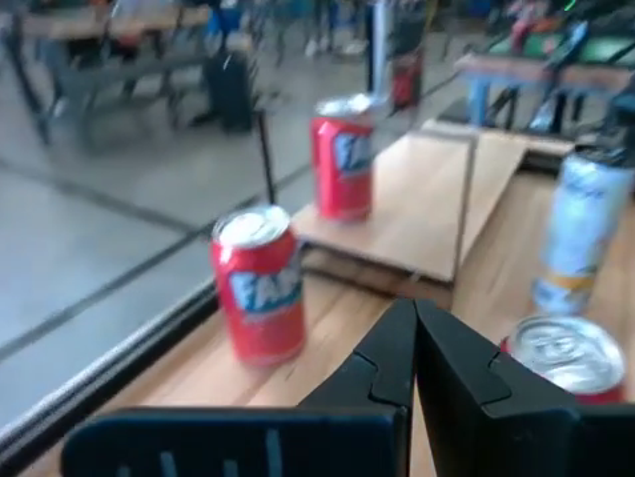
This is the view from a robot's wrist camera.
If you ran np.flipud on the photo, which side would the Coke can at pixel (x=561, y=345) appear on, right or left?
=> right
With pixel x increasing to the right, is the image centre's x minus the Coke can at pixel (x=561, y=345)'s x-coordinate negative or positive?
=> negative
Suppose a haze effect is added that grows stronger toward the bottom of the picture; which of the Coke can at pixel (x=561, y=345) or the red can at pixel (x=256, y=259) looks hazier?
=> the Coke can
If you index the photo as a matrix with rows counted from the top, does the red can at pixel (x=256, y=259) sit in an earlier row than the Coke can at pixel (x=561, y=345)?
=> yes
